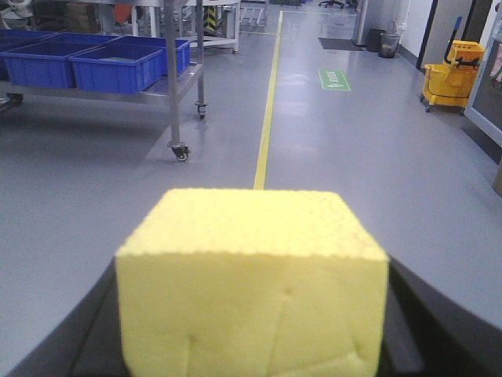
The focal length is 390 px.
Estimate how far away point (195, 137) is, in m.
2.494
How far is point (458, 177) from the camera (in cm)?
218.5
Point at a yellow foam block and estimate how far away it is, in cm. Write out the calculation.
Position in the image: (251, 260)
Edge pixels: (118, 282), (387, 282)
Size in the image = 387 - 118 = 269 px
Real size ~ 5.1 cm
Distance from the camera = focal length * real size / size in the image = 390 * 5.1 / 269 = 7.4 cm
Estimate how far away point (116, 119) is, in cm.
269.8
